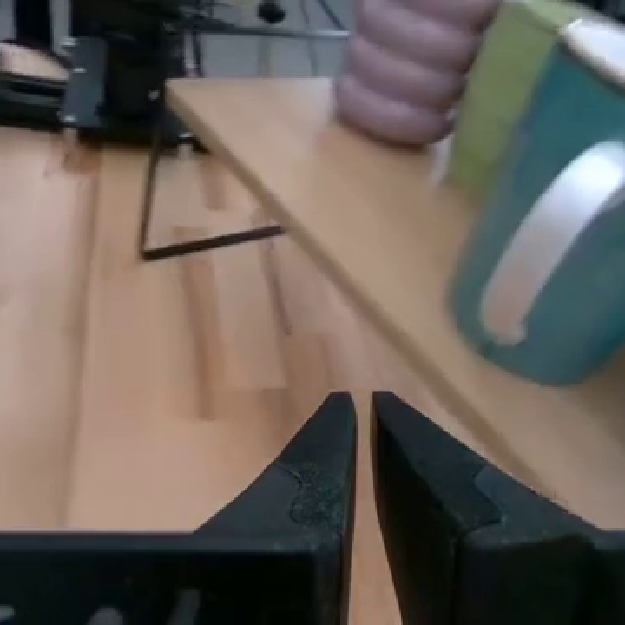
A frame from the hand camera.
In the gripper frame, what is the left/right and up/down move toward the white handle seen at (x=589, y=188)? Right: 6.9cm, then up: 3.4cm
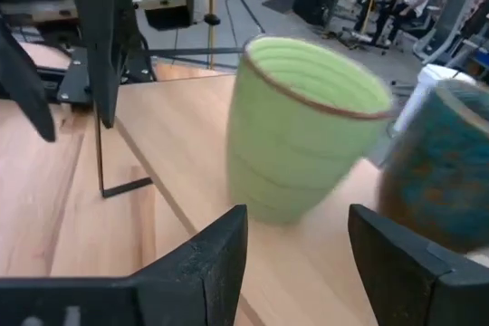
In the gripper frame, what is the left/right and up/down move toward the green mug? Right: 0.7cm, then up: 3.0cm
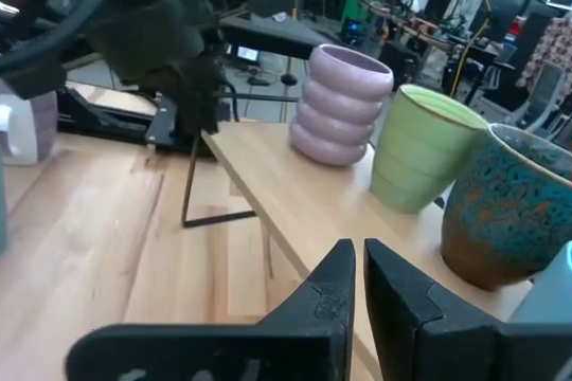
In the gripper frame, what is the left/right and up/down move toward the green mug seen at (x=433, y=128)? Right: 7.4cm, then up: 0.7cm
